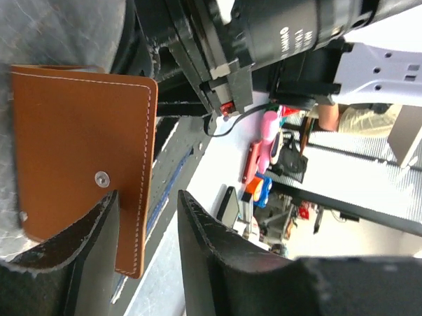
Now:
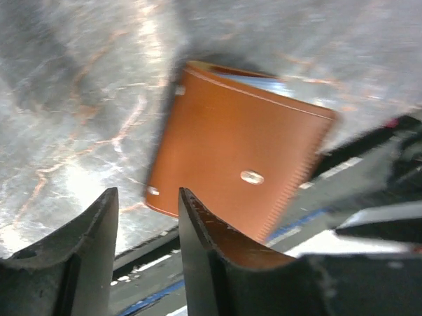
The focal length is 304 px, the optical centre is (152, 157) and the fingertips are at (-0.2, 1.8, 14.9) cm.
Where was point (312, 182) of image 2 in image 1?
[157, 158]
